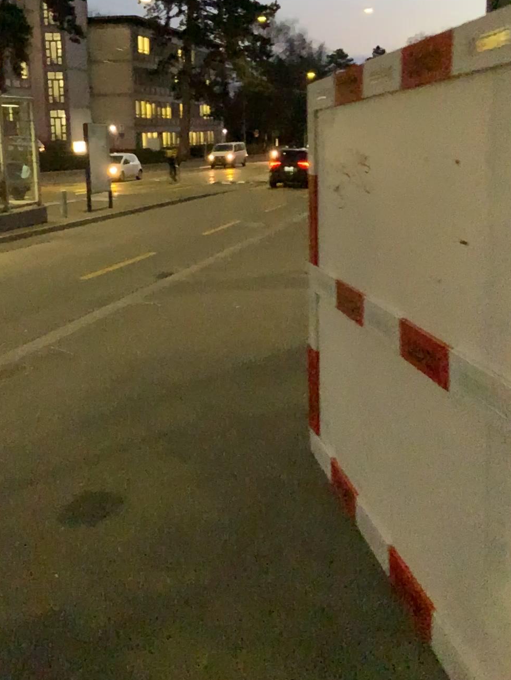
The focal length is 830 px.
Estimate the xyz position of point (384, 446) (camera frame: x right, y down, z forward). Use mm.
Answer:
(538, 440, 3558)

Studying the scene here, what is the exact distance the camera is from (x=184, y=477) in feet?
15.0

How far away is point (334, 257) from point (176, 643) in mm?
1891

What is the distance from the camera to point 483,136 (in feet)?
7.73

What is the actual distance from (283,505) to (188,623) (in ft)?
3.58

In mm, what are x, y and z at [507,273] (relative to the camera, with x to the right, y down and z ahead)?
(682, -182, 2293)

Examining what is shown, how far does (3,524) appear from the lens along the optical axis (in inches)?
159

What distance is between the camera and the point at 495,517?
2.48 meters

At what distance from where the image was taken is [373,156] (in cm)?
346

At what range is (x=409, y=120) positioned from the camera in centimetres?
300

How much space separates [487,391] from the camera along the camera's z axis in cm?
248

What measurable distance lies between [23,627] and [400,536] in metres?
1.50

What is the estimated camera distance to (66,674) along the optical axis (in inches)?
117

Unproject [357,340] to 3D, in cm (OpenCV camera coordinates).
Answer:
(47, 0, 386)

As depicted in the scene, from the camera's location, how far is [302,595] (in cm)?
342
